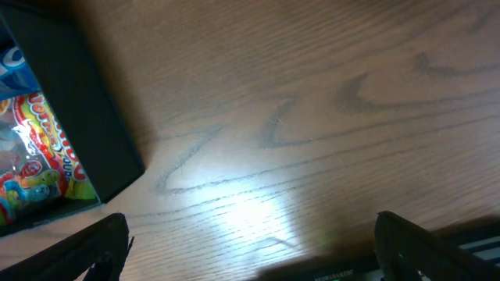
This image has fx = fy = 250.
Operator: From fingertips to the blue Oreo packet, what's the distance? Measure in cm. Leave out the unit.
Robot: 28
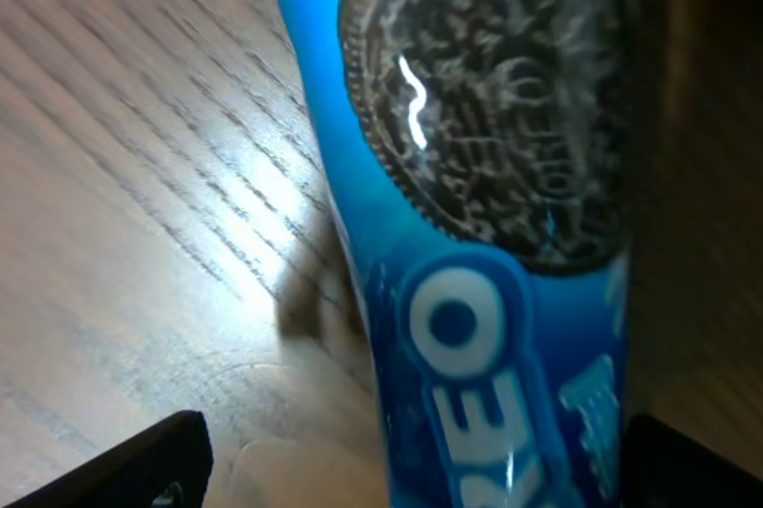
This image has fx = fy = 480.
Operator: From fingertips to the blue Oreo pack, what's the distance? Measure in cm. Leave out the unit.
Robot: 7
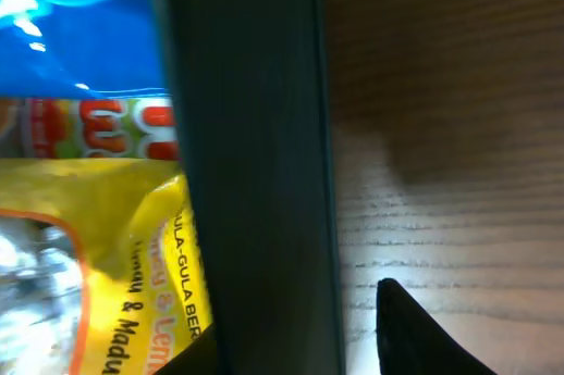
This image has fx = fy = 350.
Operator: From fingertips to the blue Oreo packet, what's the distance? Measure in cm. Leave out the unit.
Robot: 9
